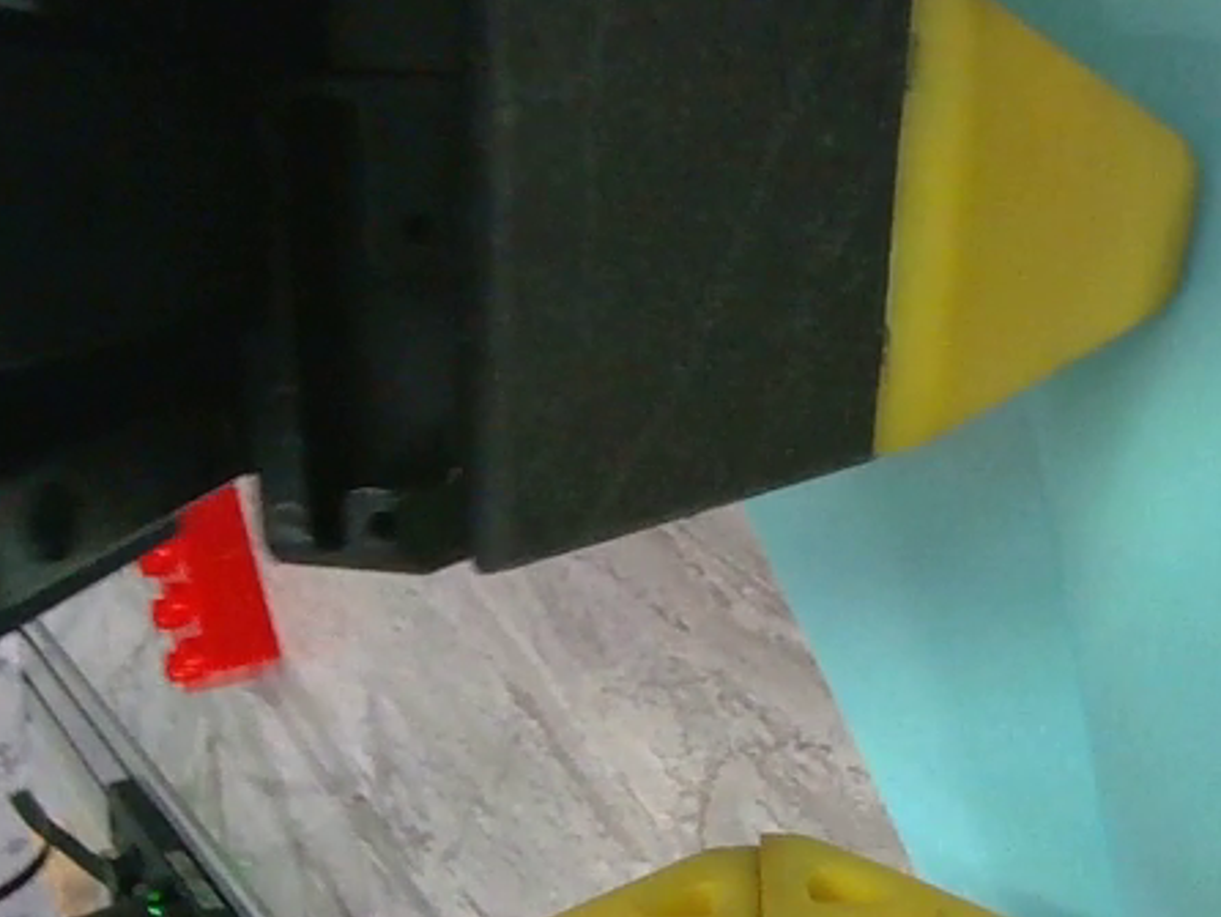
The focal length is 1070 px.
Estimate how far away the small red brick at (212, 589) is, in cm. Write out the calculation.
Real span: about 3.1 cm
Opposite edges: (152, 605), (263, 576)
Span in the image = sqrt((263 - 152)^2 + (605 - 576)^2) = 115 px
Distance from the camera = focal length * real span / span in the image = 1070 * 3.1 / 115 = 28.8 cm
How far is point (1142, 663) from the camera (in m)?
0.114
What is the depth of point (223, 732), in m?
0.353
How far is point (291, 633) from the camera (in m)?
0.295
